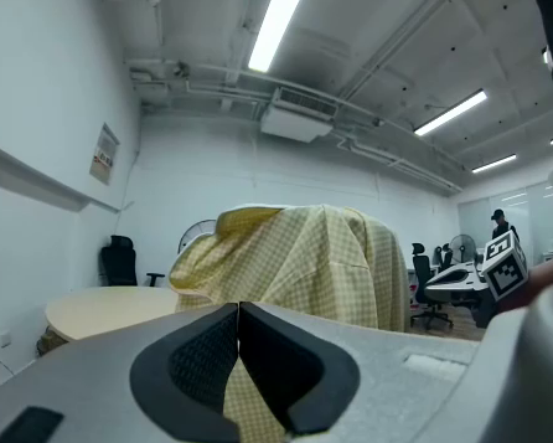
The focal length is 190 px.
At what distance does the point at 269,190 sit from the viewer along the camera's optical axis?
2.788m

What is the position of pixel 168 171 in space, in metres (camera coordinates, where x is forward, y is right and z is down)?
(2.203, -1.455, -0.670)

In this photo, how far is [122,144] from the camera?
1.650 meters

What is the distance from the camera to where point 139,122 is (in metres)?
1.998

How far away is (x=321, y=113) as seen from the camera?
2331 millimetres

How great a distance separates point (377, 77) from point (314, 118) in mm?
1214

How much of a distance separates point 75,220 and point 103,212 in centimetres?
48.5

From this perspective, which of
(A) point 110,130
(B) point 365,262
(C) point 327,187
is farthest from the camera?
(C) point 327,187

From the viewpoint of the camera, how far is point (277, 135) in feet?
9.643

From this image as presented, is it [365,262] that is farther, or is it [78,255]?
[78,255]

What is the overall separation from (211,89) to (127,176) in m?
1.636

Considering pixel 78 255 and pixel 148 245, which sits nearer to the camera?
pixel 78 255

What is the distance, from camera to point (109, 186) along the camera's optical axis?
60.06 inches

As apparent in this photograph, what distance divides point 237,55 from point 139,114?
1.600 m

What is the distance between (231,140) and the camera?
8.577 feet

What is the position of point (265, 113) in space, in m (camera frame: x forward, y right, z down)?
(2.434, -0.110, -1.540)

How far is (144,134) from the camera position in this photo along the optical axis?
2.089 metres

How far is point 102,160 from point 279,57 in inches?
95.54

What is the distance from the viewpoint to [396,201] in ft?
13.082

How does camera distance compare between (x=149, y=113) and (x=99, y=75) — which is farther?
(x=149, y=113)

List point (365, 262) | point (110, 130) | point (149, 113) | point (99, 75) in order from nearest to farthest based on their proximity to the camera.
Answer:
point (365, 262)
point (99, 75)
point (110, 130)
point (149, 113)

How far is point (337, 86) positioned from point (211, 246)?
3144 mm

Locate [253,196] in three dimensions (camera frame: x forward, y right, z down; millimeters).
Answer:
(2675, -327, -359)
